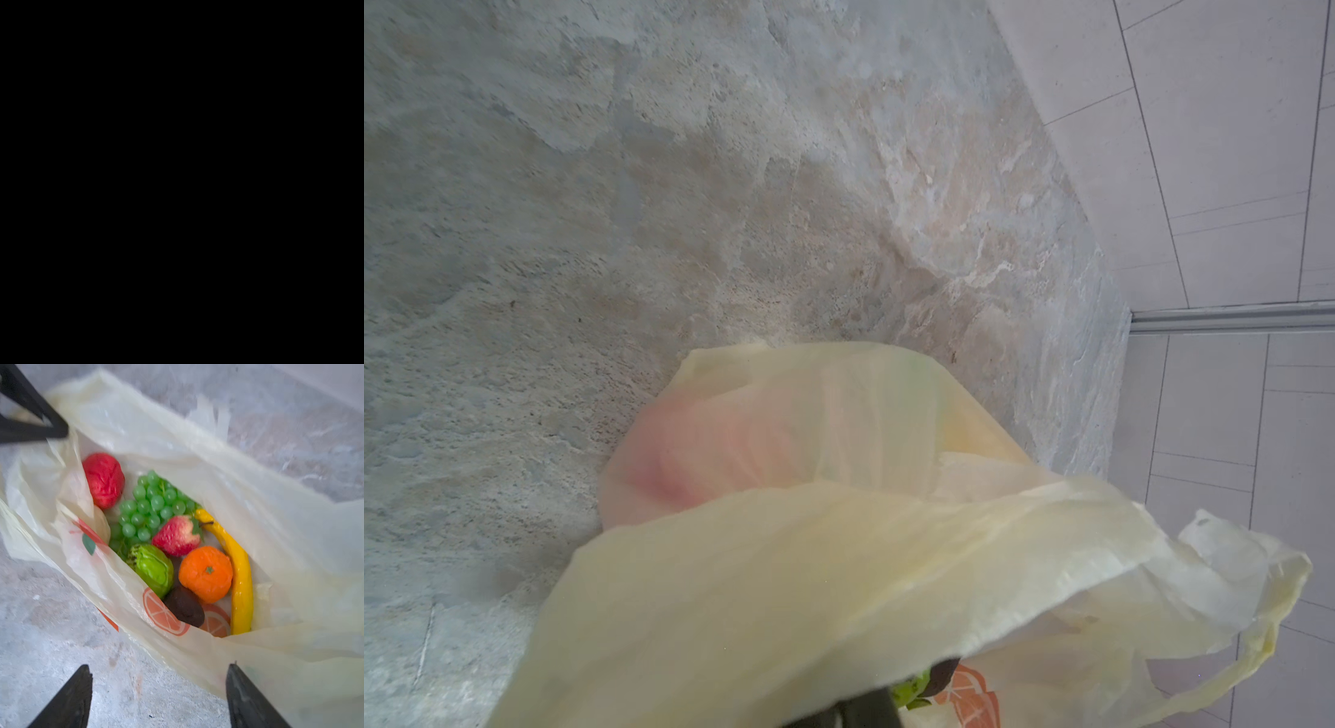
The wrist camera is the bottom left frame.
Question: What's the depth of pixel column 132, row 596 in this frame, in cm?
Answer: 16.9

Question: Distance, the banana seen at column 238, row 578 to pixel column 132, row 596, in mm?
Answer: 162

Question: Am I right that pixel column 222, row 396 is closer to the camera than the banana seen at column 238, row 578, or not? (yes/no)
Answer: no

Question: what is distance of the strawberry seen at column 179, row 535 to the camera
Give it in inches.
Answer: 10.6

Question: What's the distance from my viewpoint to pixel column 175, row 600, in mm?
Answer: 242

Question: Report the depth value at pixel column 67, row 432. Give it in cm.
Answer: 21.0

